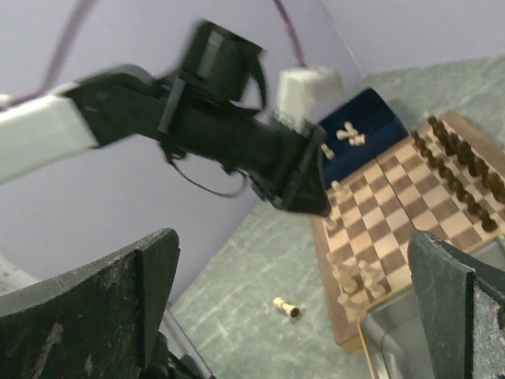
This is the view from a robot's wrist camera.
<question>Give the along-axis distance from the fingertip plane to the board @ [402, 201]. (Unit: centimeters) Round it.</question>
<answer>Looks like 27 cm.</answer>
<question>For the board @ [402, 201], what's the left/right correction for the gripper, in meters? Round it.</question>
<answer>It's 0.14 m right.</answer>
